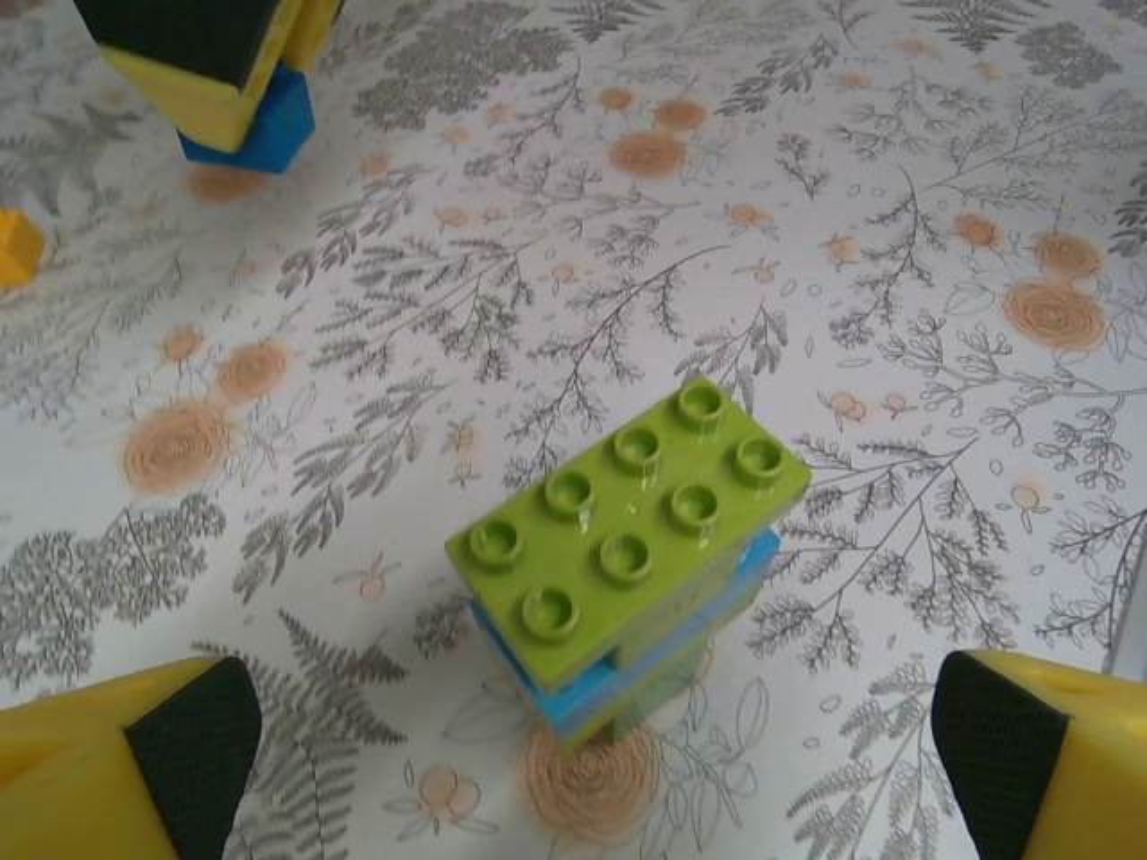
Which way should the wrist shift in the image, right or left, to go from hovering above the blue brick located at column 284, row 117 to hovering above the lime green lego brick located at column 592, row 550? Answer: right
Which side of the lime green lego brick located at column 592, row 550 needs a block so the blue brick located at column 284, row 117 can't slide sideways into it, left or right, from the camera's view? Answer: left
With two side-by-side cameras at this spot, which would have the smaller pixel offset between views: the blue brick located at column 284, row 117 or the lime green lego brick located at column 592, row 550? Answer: the blue brick
